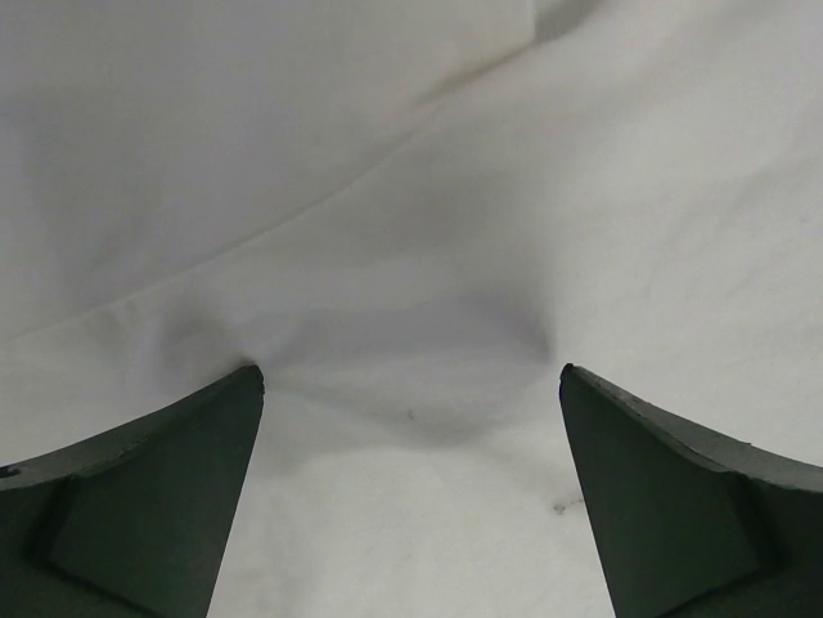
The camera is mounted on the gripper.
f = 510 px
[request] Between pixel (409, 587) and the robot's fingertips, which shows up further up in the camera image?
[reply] the robot's fingertips
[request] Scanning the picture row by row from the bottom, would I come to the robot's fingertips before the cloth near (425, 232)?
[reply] yes
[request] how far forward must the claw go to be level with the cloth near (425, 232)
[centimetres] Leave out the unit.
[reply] 2.5
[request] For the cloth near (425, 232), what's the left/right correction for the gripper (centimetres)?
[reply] right 0.4
